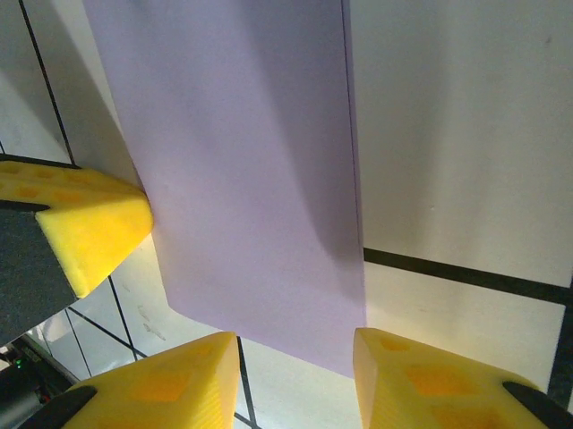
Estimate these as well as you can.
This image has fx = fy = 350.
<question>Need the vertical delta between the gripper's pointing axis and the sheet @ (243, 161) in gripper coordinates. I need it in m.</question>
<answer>About 0.041 metres up.</answer>
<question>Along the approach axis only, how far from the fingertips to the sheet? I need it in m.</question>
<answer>Roughly 0.034 metres ahead of the tips.</answer>
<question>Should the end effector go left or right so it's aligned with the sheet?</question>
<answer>Left.</answer>
